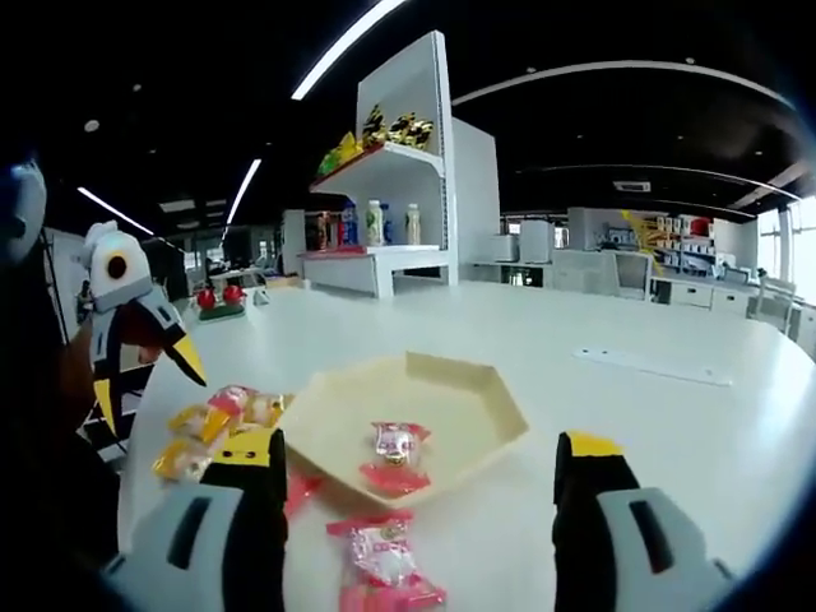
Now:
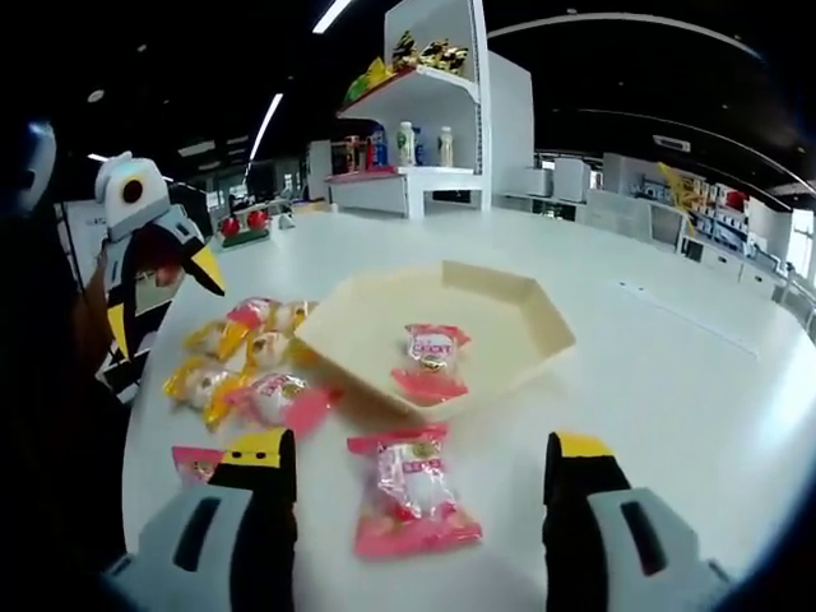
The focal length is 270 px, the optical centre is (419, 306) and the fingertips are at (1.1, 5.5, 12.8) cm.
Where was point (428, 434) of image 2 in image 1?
[394, 519]
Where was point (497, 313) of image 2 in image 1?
[459, 402]
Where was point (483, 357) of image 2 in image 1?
[445, 448]
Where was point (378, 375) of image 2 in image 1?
[348, 470]
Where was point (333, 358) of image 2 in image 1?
[308, 455]
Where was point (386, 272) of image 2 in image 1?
[354, 365]
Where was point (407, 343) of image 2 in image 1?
[374, 439]
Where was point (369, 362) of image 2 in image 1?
[340, 458]
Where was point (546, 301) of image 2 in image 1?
[503, 389]
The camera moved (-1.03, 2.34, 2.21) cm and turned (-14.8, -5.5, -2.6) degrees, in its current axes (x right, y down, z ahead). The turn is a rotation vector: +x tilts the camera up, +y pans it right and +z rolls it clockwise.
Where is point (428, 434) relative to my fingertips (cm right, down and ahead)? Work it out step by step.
In image 1: (394, 519)
Lens distortion: too large to triangulate
Depth by eye ≈ 12.2 cm
Right of the camera ≈ 0.4 cm
Down from the camera ≈ 6.3 cm
From the fingertips = (right, down, depth) - fingertips = (0.4, 6.3, 12.2) - (1.1, 5.5, 12.8) = (-0.7, 0.8, -0.6) cm
Is that point where the fingertips would close? yes
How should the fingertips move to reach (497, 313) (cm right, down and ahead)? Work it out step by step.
In image 1: (459, 402)
Lens distortion: too large to triangulate
Depth by eye ≈ 24.6 cm
Right of the camera ≈ 7.3 cm
Down from the camera ≈ 0.6 cm
From the fingertips = (right, down, depth) - fingertips = (7.3, 0.6, 24.6) - (1.1, 5.5, 12.8) = (6.2, -4.9, 11.8) cm
Is that point where the fingertips would close? no
